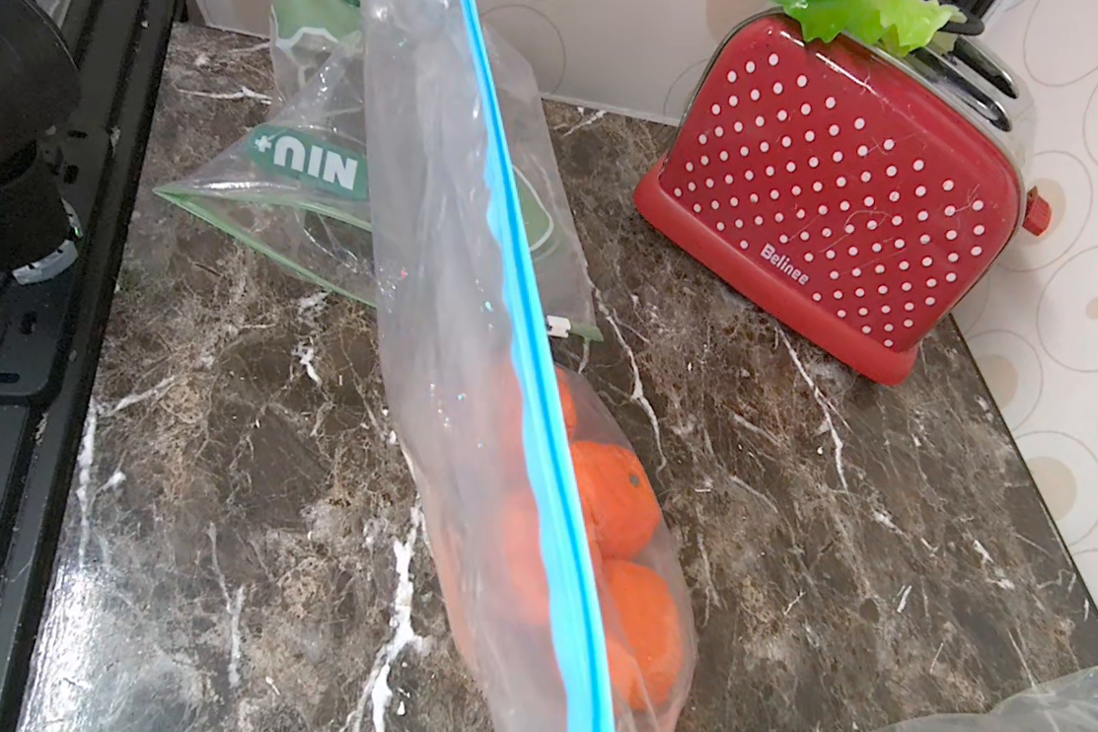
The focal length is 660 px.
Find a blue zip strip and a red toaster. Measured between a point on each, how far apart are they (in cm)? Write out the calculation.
Blue zip strip: pixel (543, 421), depth ≈ 11.5 cm
Red toaster: pixel (833, 187), depth ≈ 48.1 cm
Difference in the image plane ≈ 24.8 cm
Depth difference = 48.1 - 11.5 = 36.6 cm
Distance = √(difference in the image plane² + depth difference²) = √(24.8² + 36.6²) = 44.2 cm
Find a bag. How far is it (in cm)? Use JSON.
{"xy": [549, 541], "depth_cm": 10.7}
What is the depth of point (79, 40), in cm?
47.6
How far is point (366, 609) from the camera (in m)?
0.358
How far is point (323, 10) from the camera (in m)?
0.414
